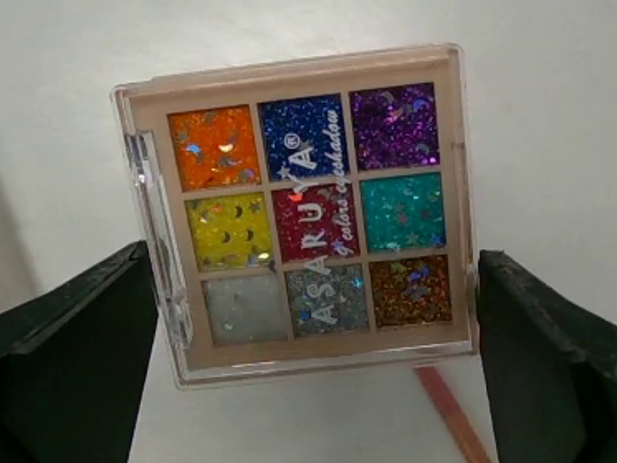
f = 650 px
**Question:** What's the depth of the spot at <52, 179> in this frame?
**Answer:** The spot at <52, 179> has a depth from the camera of 33.4 centimeters.

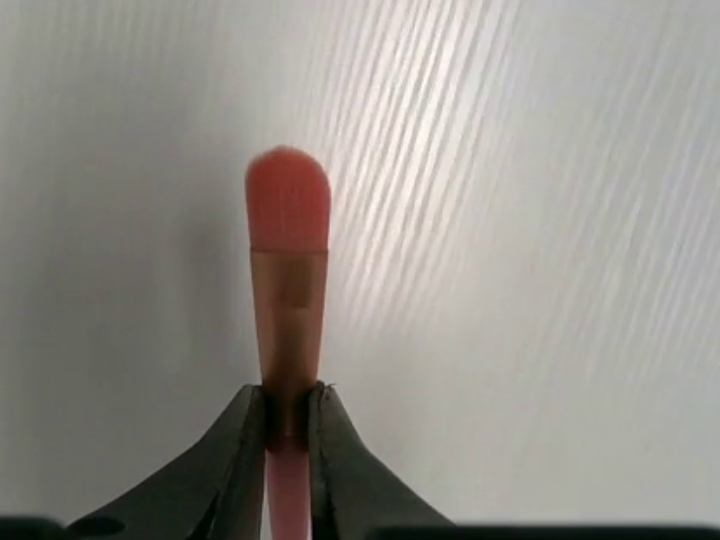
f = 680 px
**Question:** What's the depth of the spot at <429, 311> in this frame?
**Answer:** The spot at <429, 311> has a depth from the camera of 22.1 centimeters.

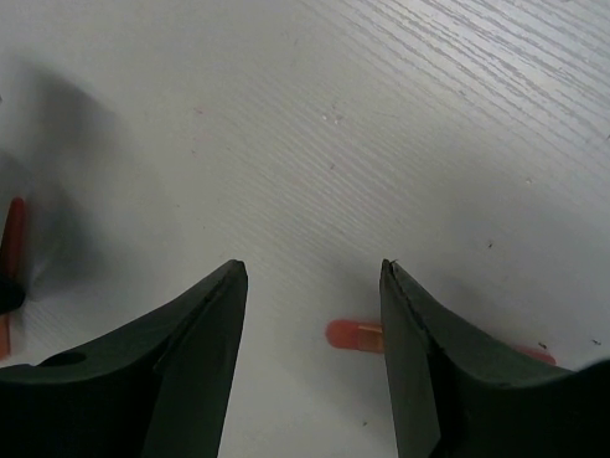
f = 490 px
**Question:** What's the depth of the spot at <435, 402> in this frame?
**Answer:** The spot at <435, 402> has a depth from the camera of 7.0 centimeters.

